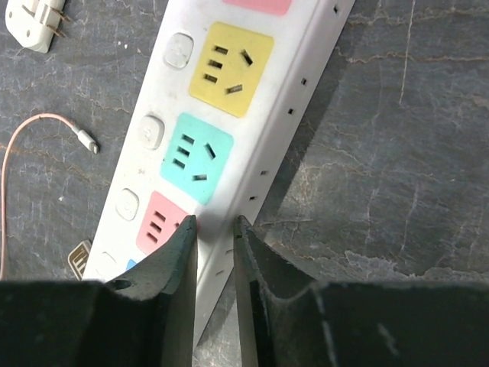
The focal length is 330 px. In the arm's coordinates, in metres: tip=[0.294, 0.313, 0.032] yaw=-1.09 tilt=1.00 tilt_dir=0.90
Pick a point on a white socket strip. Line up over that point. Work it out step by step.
White socket strip: at (242, 50)
Spot straight below the gripper: (216, 221)
Error right in the picture: about 0.016 m
Error up in the picture: about 0.073 m
Picture right, in the arm's axes = (cos(yaw), sin(yaw)) = (cos(-1.09), sin(-1.09)) = (0.462, -0.887)
Picture up, in the arm's axes = (-sin(yaw), cos(yaw)) = (0.887, 0.462)
Move = error right * picture right + error up * picture up = 0.016 * (0.462, -0.887) + 0.073 * (0.887, 0.462) = (0.072, 0.020) m
Goal = tip + move = (0.294, 0.313) + (0.072, 0.020) = (0.366, 0.333) m
Distance to move = sqrt(0.072^2 + 0.020^2) = 0.075 m
Lined up already (within 0.02 m)? 0.075 >= 0.02, so no
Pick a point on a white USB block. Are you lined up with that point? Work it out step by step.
White USB block: at (34, 15)
Spot straight below the gripper: (216, 221)
Error right in the picture: about -0.177 m
Error up in the picture: about 0.148 m
Picture right, in the arm's axes = (cos(yaw), sin(yaw)) = (cos(-1.09), sin(-1.09)) = (0.462, -0.887)
Picture up, in the arm's axes = (-sin(yaw), cos(yaw)) = (0.887, 0.462)
Move = error right * picture right + error up * picture up = -0.177 * (0.462, -0.887) + 0.148 * (0.887, 0.462) = (0.050, 0.225) m
Goal = tip + move = (0.294, 0.313) + (0.050, 0.225) = (0.344, 0.538) m
Distance to move = sqrt(0.050^2 + 0.225^2) = 0.230 m
Lined up (within 0.02 m)? 0.230 >= 0.02, so no
